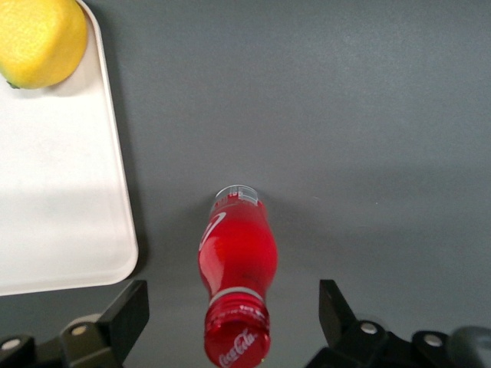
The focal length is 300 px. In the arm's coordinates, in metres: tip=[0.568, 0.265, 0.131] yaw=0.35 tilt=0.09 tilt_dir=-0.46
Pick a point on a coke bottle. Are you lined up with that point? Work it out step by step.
Coke bottle: at (237, 276)
Spot straight below the gripper: (230, 285)
Offset right in the picture: about 0.004 m
Offset up in the picture: about 0.010 m
Picture right, in the arm's axes = (cos(yaw), sin(yaw)) = (cos(0.35), sin(0.35)) = (0.939, 0.343)
Picture up, in the arm's axes = (-sin(yaw), cos(yaw)) = (-0.343, 0.939)
Move = offset right * picture right + offset up * picture up = 0.004 * (0.939, 0.343) + 0.010 * (-0.343, 0.939) = (0.000, 0.011) m
Target = tip + move = (0.568, 0.265) + (0.000, 0.011) = (0.568, 0.276) m
Length of the move = sqrt(0.000^2 + 0.011^2) = 0.011 m
Lined up (within 0.02 m)? 0.011 < 0.02, so yes
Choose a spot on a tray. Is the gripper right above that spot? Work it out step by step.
Tray: at (54, 191)
Spot straight below the gripper: (230, 285)
Offset right in the picture: about -0.164 m
Offset up in the picture: about 0.026 m
Picture right, in the arm's axes = (cos(yaw), sin(yaw)) = (cos(0.35), sin(0.35)) = (0.939, 0.343)
Picture up, in the arm's axes = (-sin(yaw), cos(yaw)) = (-0.343, 0.939)
Move = offset right * picture right + offset up * picture up = -0.164 * (0.939, 0.343) + 0.026 * (-0.343, 0.939) = (-0.163, -0.032) m
Target = tip + move = (0.568, 0.265) + (-0.163, -0.032) = (0.405, 0.233) m
Length of the move = sqrt((-0.163)^2 + (-0.032)^2) = 0.166 m
Lined up (within 0.02 m)? 0.166 >= 0.02, so no
